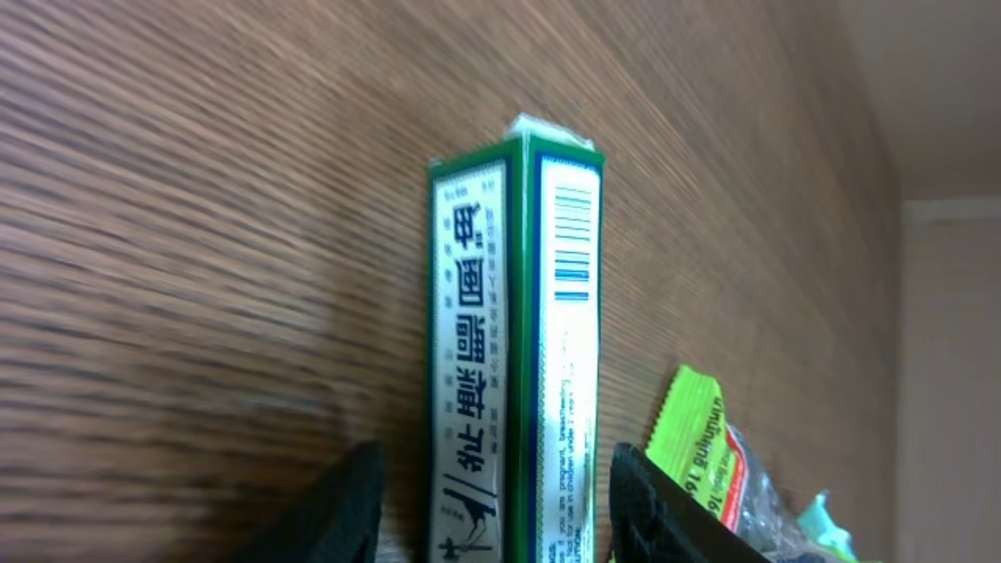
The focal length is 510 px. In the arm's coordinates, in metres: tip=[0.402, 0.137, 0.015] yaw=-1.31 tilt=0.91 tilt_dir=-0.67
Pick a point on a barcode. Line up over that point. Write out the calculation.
Barcode: at (571, 288)
Spot straight below the gripper: (494, 465)
Gap right in the image: about 0.006 m
Gap up in the image: about 0.033 m
Image right, in the arm's axes = (cos(yaw), sin(yaw)) = (cos(-1.31), sin(-1.31)) = (0.258, -0.966)
Image up, in the arm's axes = (-sin(yaw), cos(yaw)) = (0.966, 0.258)
Move = gap right * image right + gap up * image up = 0.006 * (0.258, -0.966) + 0.033 * (0.966, 0.258) = (0.033, 0.003) m
Goal = tip + move = (0.402, 0.137) + (0.033, 0.003) = (0.435, 0.140) m
Distance to move = sqrt(0.033^2 + 0.003^2) = 0.033 m
Lined up before moving (within 0.02 m)? 0.033 >= 0.02, so no
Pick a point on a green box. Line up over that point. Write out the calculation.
Green box: at (516, 193)
Spot straight below the gripper: (494, 465)
Gap right in the image: about -0.005 m (measured in the arm's xy plane; from this camera angle, the point appears right of the landing spot)
Gap up in the image: about 0.049 m
Image right, in the arm's axes = (cos(yaw), sin(yaw)) = (cos(-1.31), sin(-1.31)) = (0.258, -0.966)
Image up, in the arm's axes = (-sin(yaw), cos(yaw)) = (0.966, 0.258)
Move = gap right * image right + gap up * image up = -0.005 * (0.258, -0.966) + 0.049 * (0.966, 0.258) = (0.046, 0.017) m
Goal = tip + move = (0.402, 0.137) + (0.046, 0.017) = (0.448, 0.154) m
Distance to move = sqrt(0.046^2 + 0.017^2) = 0.049 m
Lined up before moving (within 0.02 m)? 0.049 >= 0.02, so no
